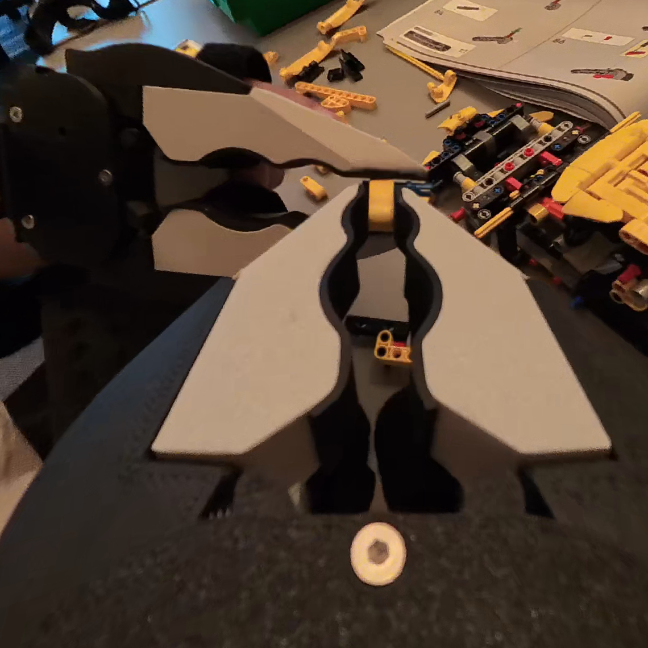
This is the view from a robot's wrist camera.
Query: Distance from camera to the spot at column 531, row 362: does it exceed 1 in? Return JSON.
Result: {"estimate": true}
Query: how far is it the spot at column 30, row 140 to the spot at column 471, row 90
Report lengths in inches. Return JSON.
Result: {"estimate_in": 11.6}
Query: Along the viewing direction, how far away is the spot at column 167, row 81, in inches? Return JSON.
Result: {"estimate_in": 6.0}
Query: When you look at this picture and think about how far things are from the camera, which would you say is nearer, the spot at column 347, row 370 or the spot at column 471, row 90? Return JSON.
Result: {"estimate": "spot at column 347, row 370"}
Query: depth of the spot at column 322, row 311
Report lengths in inches. Return JSON.
Result: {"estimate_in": 3.5}
Query: What's the camera depth reading for the spot at column 201, row 441, in inches? Return JSON.
Result: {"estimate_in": 2.8}
Query: Estimate, in the real 3D scene, the distance from the spot at column 322, row 311 to the spot at column 167, row 81. Report lengths in inches. Return JSON.
Result: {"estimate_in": 4.5}
